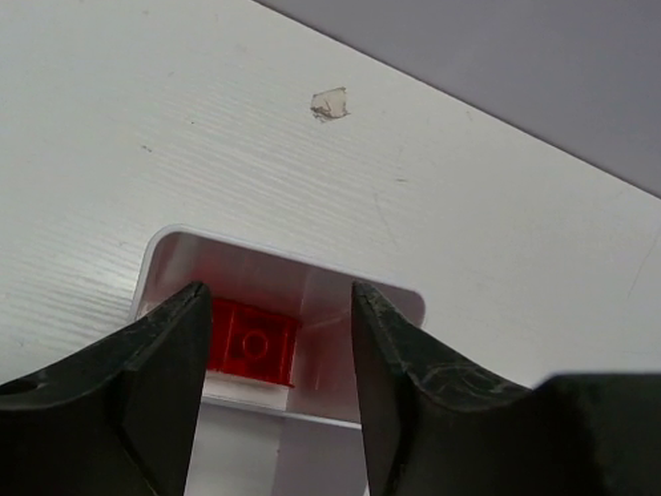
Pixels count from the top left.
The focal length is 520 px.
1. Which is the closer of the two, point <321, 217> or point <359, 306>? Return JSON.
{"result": "point <359, 306>"}
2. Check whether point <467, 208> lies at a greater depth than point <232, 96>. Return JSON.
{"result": true}
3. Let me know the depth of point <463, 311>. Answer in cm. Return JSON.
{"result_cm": 34.9}
